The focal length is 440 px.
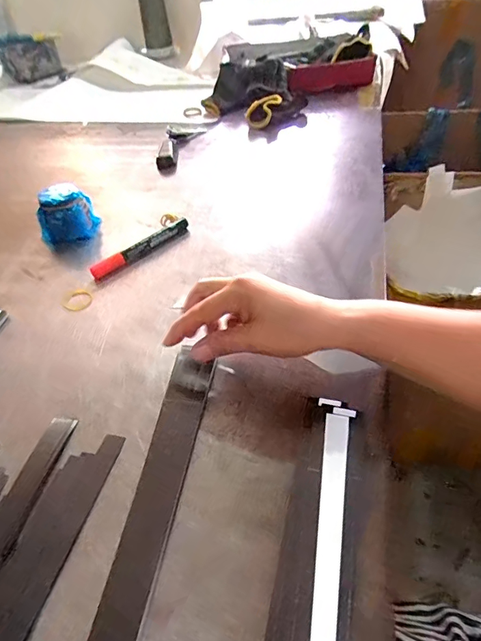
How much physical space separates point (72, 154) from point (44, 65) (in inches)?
24.58

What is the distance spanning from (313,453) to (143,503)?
0.410 ft

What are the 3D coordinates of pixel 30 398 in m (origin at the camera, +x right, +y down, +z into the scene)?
(-0.183, 0.068, 0.382)

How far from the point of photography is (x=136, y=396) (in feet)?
1.21

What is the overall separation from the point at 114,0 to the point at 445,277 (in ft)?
4.06

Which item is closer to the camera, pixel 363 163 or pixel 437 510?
pixel 363 163

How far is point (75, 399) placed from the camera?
37.5 cm

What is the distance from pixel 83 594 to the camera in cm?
26.6

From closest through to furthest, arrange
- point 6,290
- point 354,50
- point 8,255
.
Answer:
point 6,290
point 8,255
point 354,50

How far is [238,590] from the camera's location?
0.861ft

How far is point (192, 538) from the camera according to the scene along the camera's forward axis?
28.5 cm

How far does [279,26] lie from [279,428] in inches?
62.10

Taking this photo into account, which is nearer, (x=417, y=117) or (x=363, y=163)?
(x=363, y=163)

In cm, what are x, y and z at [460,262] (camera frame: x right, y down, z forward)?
(61.7, -16.4, 123.5)

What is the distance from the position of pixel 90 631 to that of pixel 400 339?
270 mm

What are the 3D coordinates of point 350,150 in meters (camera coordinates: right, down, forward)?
(0.173, -0.267, 0.690)

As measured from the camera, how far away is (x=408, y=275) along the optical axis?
1.28 metres

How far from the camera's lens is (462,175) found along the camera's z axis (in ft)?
3.56

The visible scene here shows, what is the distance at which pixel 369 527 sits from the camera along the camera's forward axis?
28.4cm

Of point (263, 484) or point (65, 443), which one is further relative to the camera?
point (65, 443)

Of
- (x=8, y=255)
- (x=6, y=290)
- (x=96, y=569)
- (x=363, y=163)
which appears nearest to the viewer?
(x=96, y=569)

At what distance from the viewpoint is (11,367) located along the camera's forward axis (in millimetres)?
412

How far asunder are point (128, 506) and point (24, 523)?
0.07 m
